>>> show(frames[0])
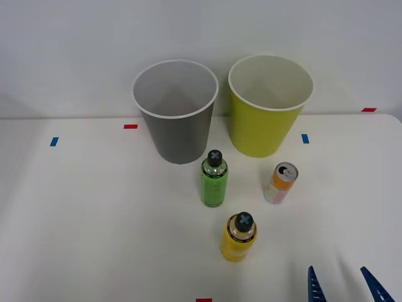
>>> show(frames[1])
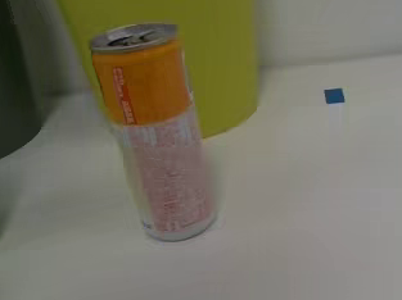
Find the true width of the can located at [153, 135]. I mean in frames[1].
49 mm

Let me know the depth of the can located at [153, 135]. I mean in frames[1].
294 mm

